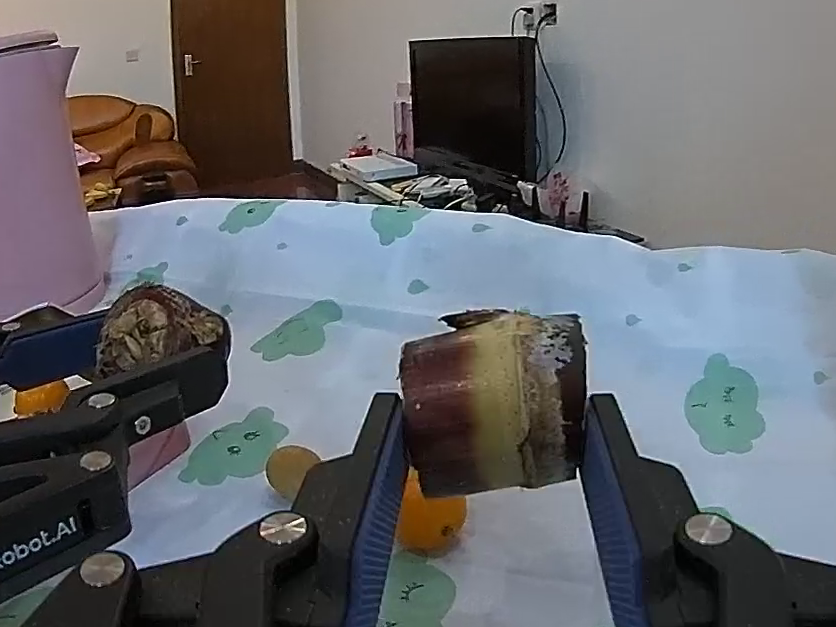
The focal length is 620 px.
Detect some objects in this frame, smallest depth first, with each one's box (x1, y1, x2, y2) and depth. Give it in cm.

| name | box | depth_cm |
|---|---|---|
| orange fruit | [396, 471, 468, 556] | 21.0 |
| small brown round fruit | [265, 445, 321, 505] | 24.0 |
| black television | [410, 36, 538, 186] | 201.9 |
| brown leather sofa | [67, 95, 199, 205] | 319.5 |

